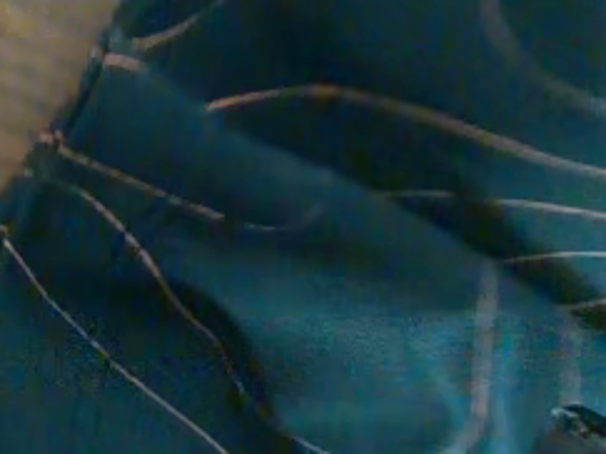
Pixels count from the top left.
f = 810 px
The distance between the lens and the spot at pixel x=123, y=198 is 13.0 centimetres.
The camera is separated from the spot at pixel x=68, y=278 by 12.8 centimetres.
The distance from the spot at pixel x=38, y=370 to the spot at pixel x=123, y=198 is 3.1 centimetres.
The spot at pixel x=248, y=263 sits 13.7 centimetres from the camera.
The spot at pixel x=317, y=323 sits 14.2 centimetres from the camera.
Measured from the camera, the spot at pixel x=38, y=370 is 12.8 centimetres away.
